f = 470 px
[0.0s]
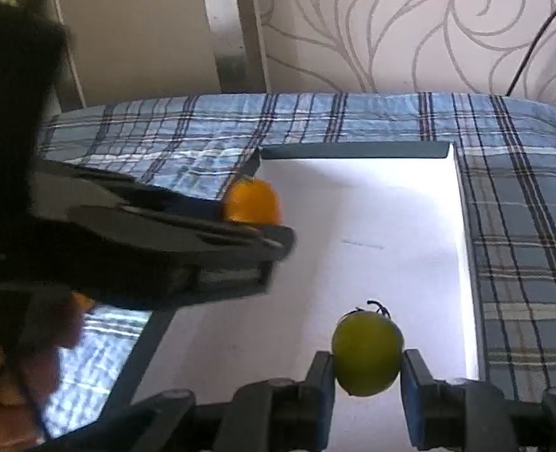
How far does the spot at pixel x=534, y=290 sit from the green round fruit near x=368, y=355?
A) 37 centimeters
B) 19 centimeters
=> B
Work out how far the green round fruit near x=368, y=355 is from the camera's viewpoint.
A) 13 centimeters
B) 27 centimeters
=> A
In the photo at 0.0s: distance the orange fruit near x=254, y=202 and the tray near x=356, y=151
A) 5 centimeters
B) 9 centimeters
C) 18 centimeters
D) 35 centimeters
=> C
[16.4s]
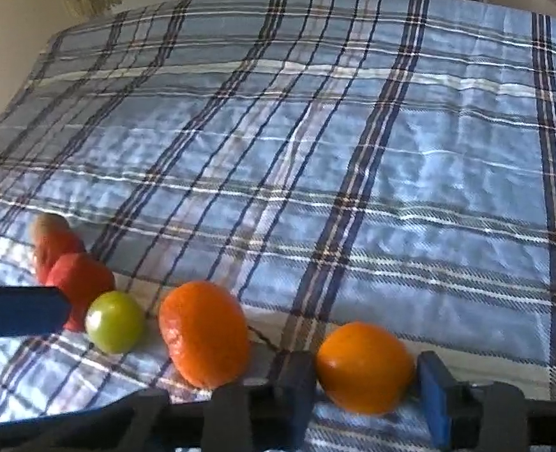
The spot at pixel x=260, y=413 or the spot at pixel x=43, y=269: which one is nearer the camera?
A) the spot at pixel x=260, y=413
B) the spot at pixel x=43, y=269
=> A
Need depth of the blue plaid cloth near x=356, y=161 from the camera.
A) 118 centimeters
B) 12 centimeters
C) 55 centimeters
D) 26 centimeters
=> D
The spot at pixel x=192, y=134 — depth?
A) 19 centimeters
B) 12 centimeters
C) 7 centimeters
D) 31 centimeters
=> D
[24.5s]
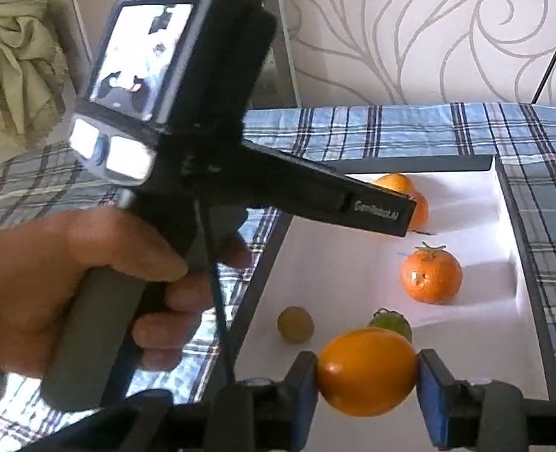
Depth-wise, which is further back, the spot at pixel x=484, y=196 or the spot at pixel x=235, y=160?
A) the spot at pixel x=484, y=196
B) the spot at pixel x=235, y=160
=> A
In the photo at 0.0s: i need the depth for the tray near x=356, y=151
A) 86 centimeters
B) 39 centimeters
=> B
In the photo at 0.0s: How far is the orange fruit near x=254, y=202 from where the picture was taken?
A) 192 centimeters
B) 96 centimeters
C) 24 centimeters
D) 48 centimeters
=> C
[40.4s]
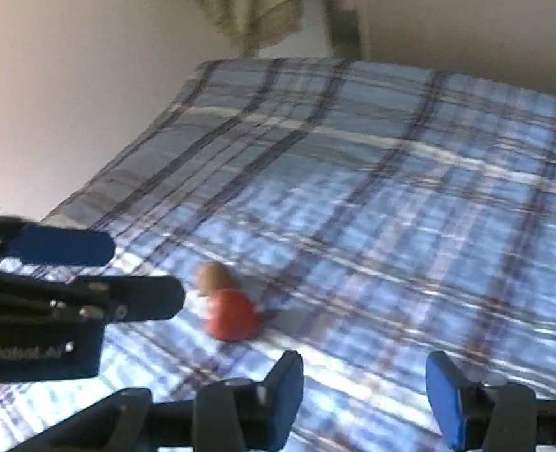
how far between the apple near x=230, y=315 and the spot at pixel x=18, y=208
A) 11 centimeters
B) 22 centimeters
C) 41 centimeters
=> C
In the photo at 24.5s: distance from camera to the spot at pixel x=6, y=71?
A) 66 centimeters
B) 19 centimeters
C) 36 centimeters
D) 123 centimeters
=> A
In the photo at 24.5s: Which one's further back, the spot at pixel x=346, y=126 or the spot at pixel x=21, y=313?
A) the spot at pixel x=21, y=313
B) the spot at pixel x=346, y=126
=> B
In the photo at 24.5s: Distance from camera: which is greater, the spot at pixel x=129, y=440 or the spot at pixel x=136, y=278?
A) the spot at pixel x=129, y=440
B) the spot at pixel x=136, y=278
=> B
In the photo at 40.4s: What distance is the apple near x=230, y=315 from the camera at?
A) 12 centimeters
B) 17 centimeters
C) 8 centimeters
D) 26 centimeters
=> D
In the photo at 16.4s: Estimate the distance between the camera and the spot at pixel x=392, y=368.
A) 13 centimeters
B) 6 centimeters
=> A
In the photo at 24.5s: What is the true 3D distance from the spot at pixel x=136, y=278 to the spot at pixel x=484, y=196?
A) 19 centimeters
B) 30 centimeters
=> B
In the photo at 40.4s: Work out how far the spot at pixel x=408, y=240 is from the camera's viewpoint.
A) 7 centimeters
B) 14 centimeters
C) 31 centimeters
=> C
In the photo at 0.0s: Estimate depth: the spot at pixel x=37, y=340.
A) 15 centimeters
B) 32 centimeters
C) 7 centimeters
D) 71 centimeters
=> A
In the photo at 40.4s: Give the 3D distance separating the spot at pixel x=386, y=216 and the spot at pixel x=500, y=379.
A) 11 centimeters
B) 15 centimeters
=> B
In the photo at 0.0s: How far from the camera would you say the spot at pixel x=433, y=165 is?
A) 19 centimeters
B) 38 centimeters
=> B
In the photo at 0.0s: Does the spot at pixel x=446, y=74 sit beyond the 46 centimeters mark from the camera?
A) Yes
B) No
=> A
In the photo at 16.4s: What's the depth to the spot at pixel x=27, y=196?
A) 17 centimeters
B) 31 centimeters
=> B
